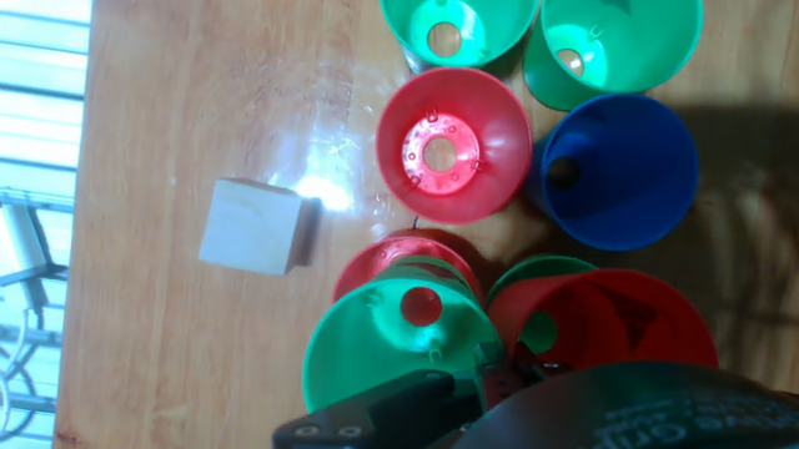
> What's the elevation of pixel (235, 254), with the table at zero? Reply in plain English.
It's 52 mm up.
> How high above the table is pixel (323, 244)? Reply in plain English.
Its height is 0 mm.
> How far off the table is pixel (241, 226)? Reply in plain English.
It's 52 mm up.
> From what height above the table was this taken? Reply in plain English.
The camera is at 369 mm.
